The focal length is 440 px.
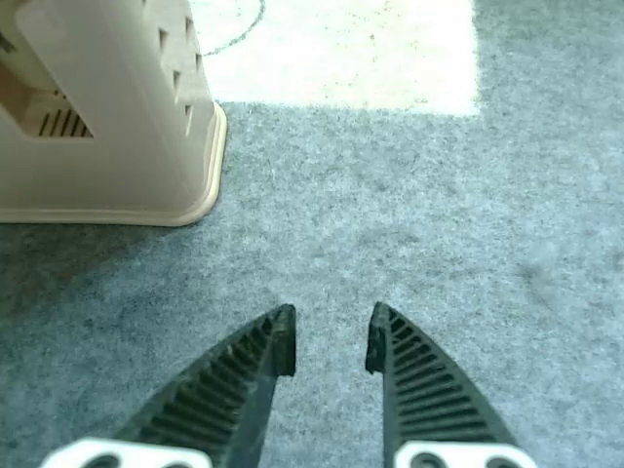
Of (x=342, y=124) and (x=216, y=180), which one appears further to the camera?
(x=342, y=124)

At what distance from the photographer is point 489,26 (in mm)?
264

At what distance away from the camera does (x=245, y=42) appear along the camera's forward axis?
0.250 meters

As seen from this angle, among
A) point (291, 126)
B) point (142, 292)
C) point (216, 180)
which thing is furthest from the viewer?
point (291, 126)

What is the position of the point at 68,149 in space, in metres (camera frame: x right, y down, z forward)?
(-0.088, -0.029, 0.152)

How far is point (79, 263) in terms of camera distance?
184mm

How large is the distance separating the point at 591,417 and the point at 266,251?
141mm

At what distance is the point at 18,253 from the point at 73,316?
0.131ft

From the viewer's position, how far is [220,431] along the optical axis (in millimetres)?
84

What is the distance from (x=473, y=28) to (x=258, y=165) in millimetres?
158

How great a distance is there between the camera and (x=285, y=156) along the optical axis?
0.214 metres

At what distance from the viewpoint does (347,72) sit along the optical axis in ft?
0.794

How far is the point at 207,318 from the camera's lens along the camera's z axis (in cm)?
17.6

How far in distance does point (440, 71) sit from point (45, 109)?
7.53 inches

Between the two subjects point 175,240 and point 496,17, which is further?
point 496,17

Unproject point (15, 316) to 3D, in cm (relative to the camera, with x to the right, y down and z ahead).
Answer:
(-12.1, 3.2, 17.3)

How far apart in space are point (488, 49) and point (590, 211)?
0.112 m

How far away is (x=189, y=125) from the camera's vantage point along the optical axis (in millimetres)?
168

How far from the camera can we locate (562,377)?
0.170 m

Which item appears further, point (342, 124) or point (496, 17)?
point (496, 17)

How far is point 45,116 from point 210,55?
0.375ft

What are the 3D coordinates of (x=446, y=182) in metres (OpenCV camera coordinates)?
(0.058, -0.025, 0.210)

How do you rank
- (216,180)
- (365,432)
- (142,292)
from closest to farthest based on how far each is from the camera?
1. (365,432)
2. (142,292)
3. (216,180)
